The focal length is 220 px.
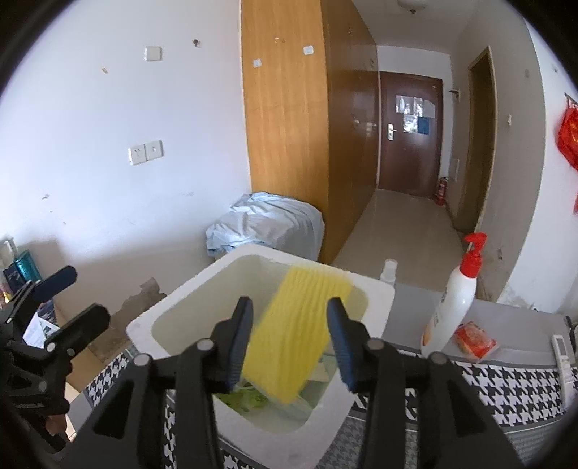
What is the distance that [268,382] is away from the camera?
0.482 ft

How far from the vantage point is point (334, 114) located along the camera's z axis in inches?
45.37

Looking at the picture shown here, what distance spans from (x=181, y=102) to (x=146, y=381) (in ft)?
4.07

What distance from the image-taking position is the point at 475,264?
0.19 m

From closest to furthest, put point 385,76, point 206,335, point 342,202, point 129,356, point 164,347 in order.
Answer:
point 164,347 < point 206,335 < point 129,356 < point 342,202 < point 385,76

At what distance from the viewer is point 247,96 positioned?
1.21 meters

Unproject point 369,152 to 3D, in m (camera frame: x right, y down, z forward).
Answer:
(0.979, -1.144, 2.408)

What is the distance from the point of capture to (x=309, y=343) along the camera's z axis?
0.17 m

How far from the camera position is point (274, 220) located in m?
1.24

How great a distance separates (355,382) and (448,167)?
12.497 feet

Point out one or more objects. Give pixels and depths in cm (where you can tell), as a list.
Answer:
- orange packet [475, 337]
- white foam box [188, 307]: 18.5 cm
- small clear bottle [388, 269]
- yellow ribbed sponge [300, 332]: 17.4 cm
- remote [559, 346]

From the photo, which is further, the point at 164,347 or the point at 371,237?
the point at 371,237

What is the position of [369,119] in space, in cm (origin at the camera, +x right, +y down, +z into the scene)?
(93.4, -146.6, 215.8)

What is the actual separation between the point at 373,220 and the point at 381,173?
4.541 ft

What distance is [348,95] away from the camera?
1332 millimetres

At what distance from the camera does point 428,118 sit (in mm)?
2468

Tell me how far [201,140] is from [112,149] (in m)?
0.53

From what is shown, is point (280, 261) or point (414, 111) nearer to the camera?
point (280, 261)
